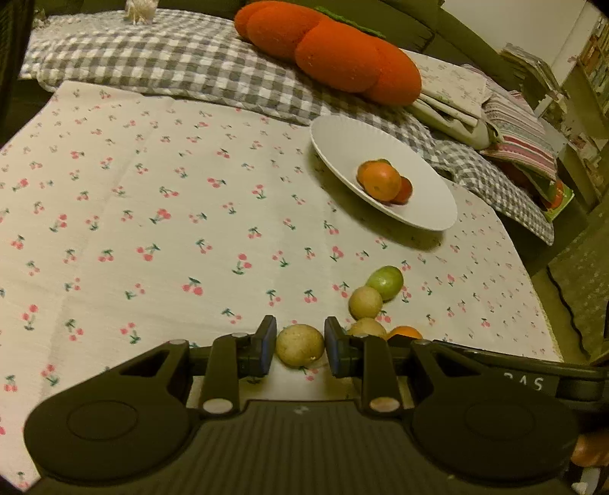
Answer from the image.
Question: Estimate how far from the lens the point at (501, 431) is.
1) 4.2 cm
2) 0.5 cm
3) 2.1 cm
4) 1.0 cm
Answer: 1

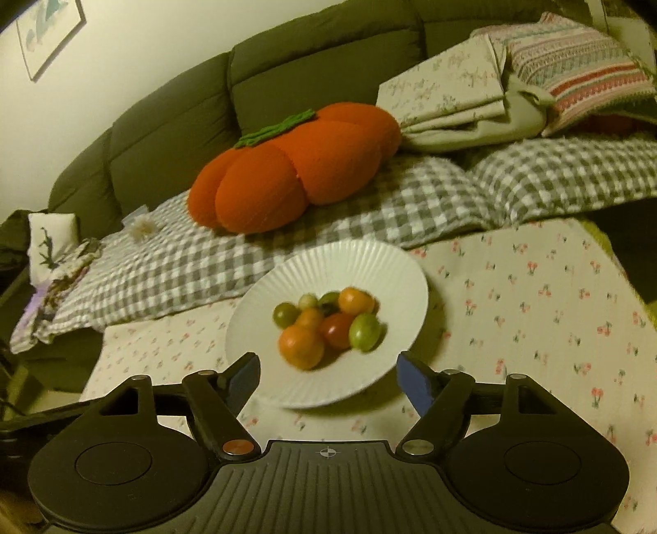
Question: Estimate how far from the lens the point at (441, 132) is.
1) 29.2 cm
2) 110.8 cm
3) 45.5 cm
4) 71.0 cm
Answer: 3

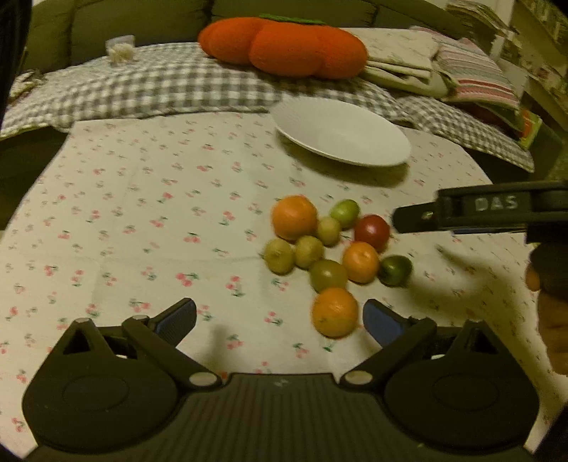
Question: Estimate how far from the lens the point at (145, 297) is.
1) 19.0 cm
2) 4.0 cm
3) 11.3 cm
4) 6.7 cm
Answer: 1

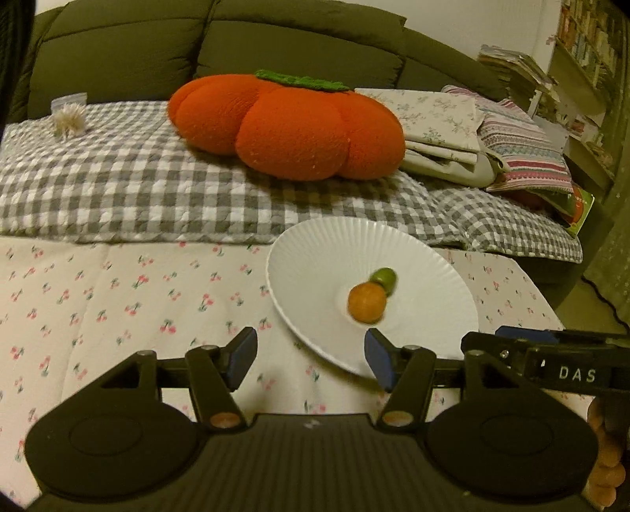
Question: Estimate how far from the lens the point at (485, 48) is.
1) 42.3 cm
2) 86.7 cm
Answer: 2

